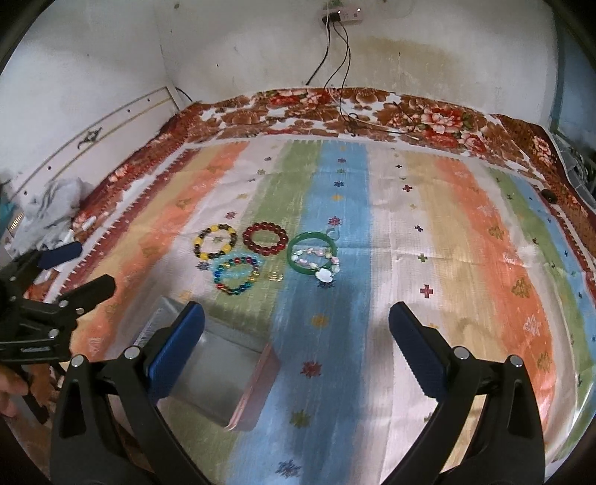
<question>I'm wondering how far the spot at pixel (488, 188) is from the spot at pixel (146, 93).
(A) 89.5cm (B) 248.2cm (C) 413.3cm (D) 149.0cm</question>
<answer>(D)</answer>
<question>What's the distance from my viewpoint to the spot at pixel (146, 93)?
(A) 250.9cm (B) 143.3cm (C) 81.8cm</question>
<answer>(C)</answer>
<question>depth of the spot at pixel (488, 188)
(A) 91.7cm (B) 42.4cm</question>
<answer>(B)</answer>
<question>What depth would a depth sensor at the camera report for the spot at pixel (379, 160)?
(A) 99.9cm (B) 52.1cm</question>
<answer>(B)</answer>
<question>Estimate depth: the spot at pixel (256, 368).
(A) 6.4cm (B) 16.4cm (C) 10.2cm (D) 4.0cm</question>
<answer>(B)</answer>
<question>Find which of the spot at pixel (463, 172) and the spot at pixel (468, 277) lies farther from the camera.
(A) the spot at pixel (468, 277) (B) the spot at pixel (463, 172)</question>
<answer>(B)</answer>
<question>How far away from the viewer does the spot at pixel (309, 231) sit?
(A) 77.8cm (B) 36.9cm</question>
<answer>(B)</answer>
